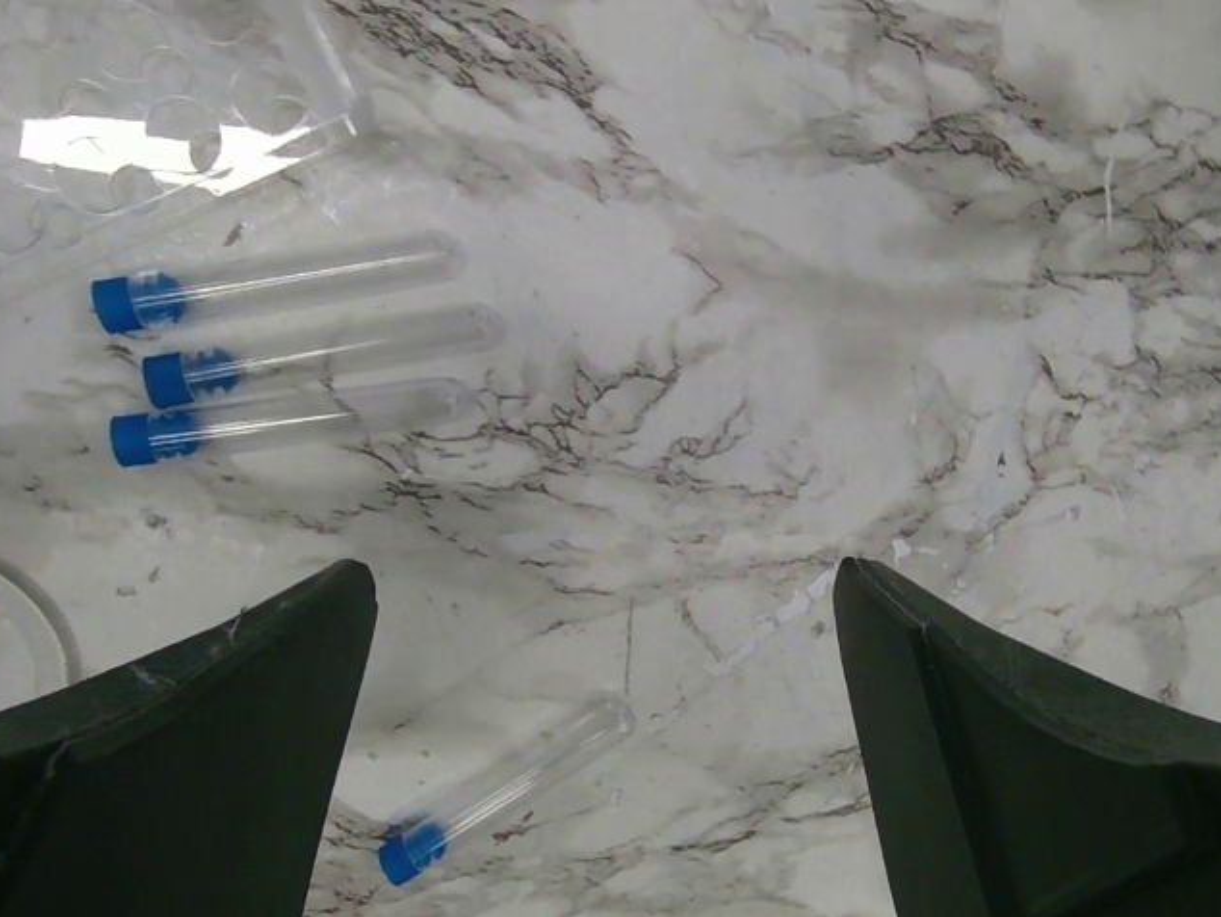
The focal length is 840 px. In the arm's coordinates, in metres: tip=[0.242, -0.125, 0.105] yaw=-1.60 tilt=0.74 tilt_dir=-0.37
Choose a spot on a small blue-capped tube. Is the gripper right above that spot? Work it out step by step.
Small blue-capped tube: pixel (162, 297)
Where the gripper would land: (524, 481)
Offset right in the image ≈ -0.085 m
Offset up in the image ≈ 0.050 m
Image right, in the arm's axes = (cos(yaw), sin(yaw)) = (cos(-1.60), sin(-1.60)) = (-0.029, -1.000)
Image up, in the arm's axes = (-sin(yaw), cos(yaw)) = (1.000, -0.029)
Move = offset right × image right + offset up × image up = -0.085 × (-0.029, -1.000) + 0.050 × (1.000, -0.029) = (0.052, 0.084) m
Target = tip + move = (0.242, -0.125) + (0.052, 0.084) = (0.294, -0.041) m
Length of the move = √(0.052² + 0.084²) = 0.099 m
Lined up (within 0.02 m)? 0.099 ≥ 0.02, so no
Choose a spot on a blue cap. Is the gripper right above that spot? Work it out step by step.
Blue cap: pixel (416, 846)
Where the gripper would land: (524, 481)
Offset right in the image ≈ -0.035 m
Offset up in the image ≈ -0.106 m
Image right, in the arm's axes = (cos(yaw), sin(yaw)) = (cos(-1.60), sin(-1.60)) = (-0.029, -1.000)
Image up, in the arm's axes = (-sin(yaw), cos(yaw)) = (1.000, -0.029)
Move = offset right × image right + offset up × image up = -0.035 × (-0.029, -1.000) + (-0.106) × (1.000, -0.029) = (-0.105, 0.038) m
Target = tip + move = (0.242, -0.125) + (-0.105, 0.038) = (0.137, -0.087) m
Length of the move = √((-0.105)² + 0.038²) = 0.112 m
Lined up (within 0.02 m)? 0.112 ≥ 0.02, so no
